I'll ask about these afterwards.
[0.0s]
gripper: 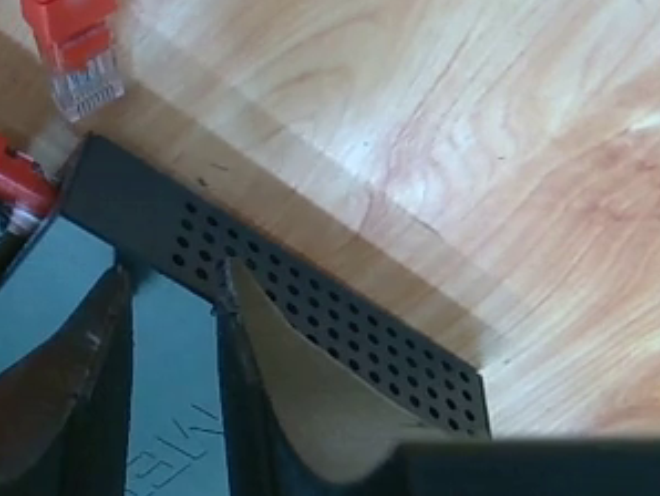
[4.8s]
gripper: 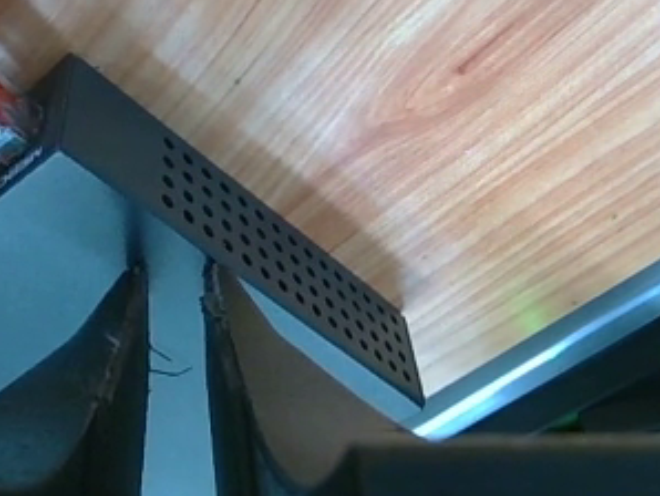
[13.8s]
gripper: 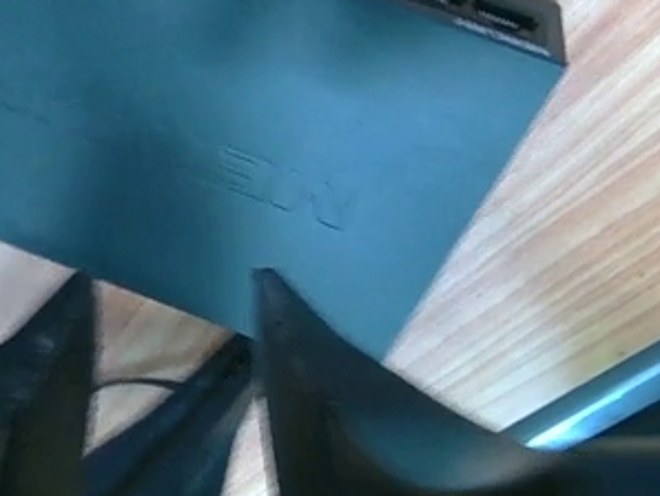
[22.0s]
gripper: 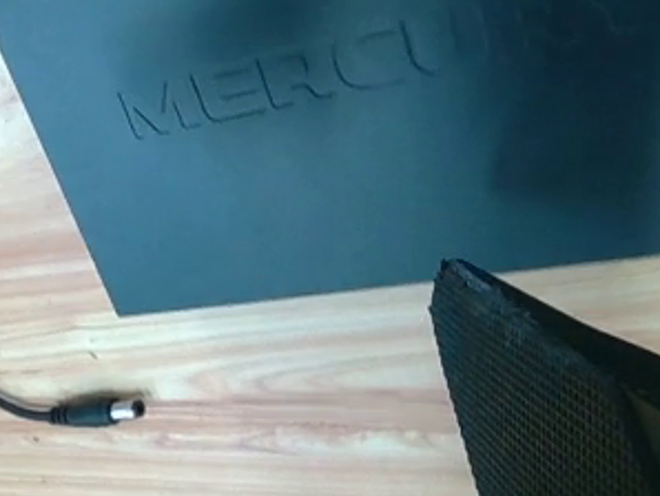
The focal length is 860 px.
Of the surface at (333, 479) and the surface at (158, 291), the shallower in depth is the surface at (158, 291).
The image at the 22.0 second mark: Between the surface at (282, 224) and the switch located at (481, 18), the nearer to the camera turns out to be the switch located at (481, 18).
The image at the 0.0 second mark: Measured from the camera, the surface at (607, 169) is 16.2cm away.
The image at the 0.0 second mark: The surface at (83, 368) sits 9.5cm from the camera.
